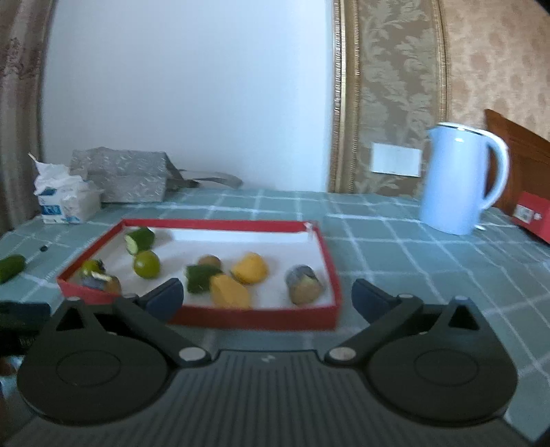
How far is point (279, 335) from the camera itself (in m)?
0.223

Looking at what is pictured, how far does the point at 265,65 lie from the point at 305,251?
0.642m

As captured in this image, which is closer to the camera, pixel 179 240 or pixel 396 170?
pixel 179 240

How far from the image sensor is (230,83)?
0.739 meters

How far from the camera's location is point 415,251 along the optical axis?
1.242 feet

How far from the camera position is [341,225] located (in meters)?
0.471

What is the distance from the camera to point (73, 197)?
0.415 meters

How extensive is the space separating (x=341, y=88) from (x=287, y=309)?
64.4 cm

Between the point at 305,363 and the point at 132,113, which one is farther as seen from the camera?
the point at 132,113

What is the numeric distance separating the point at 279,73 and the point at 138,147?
554mm

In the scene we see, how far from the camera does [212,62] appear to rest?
716 millimetres

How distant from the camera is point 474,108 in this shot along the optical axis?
66.0cm

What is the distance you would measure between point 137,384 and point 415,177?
86.3 centimetres

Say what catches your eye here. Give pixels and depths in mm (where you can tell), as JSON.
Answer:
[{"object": "red box", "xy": [533, 215]}, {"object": "pale blue kettle", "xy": [457, 179], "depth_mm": 426}, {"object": "tray", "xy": [258, 318], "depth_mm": 219}]

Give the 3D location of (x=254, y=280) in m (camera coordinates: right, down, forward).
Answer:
(-0.015, 0.072, 0.291)

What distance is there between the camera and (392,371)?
0.046m

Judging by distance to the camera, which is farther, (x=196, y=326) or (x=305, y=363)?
(x=196, y=326)

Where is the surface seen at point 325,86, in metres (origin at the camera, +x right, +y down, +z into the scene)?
(0.185, -0.420, 0.730)
